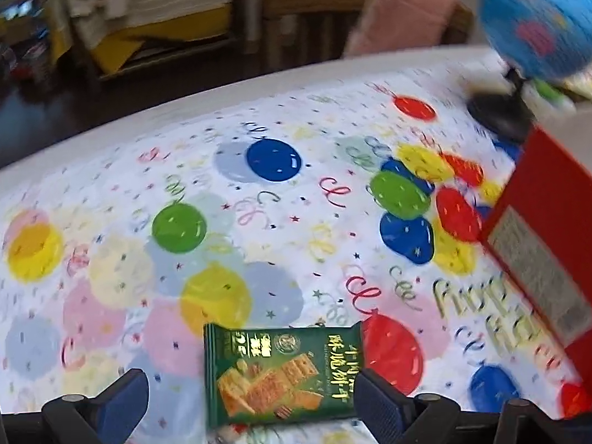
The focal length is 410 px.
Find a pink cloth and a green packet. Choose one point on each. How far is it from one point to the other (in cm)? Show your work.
Pink cloth: pixel (407, 10), depth ≈ 63.4 cm
Green packet: pixel (266, 376), depth ≈ 19.8 cm
Difference across the image ≈ 63.5 cm
Depth difference = 63.4 - 19.8 = 43.6 cm
Total distance = sqrt(difference across the image^2 + depth difference^2) = sqrt(63.5^2 + 43.6^2) = 77.0 cm
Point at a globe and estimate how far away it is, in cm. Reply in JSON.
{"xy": [541, 13], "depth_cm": 22.9}
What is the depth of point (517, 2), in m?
0.24
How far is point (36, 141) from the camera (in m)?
1.55
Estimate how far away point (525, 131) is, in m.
0.35
